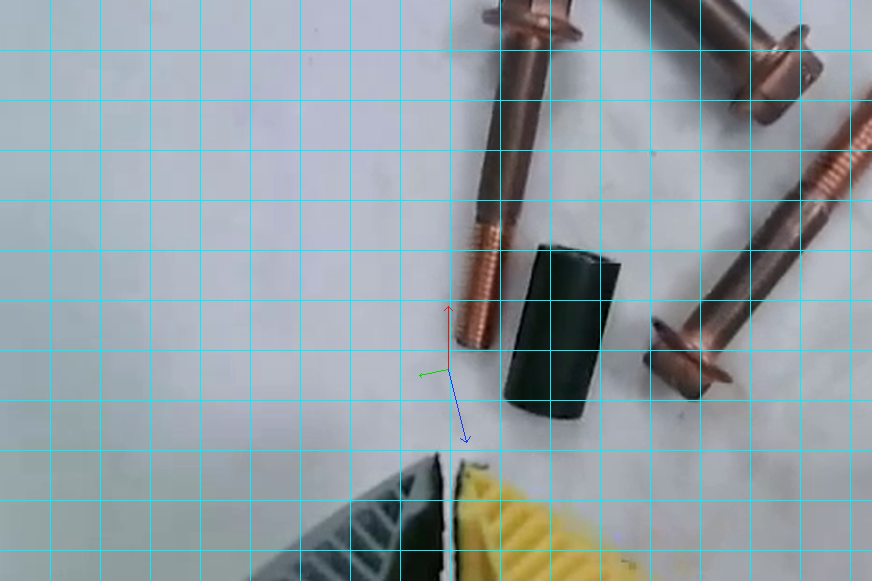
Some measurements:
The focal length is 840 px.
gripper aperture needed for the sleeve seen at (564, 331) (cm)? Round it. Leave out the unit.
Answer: 2
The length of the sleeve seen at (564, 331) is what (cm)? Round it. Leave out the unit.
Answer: 4
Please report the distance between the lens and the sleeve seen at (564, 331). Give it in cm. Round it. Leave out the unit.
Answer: 17
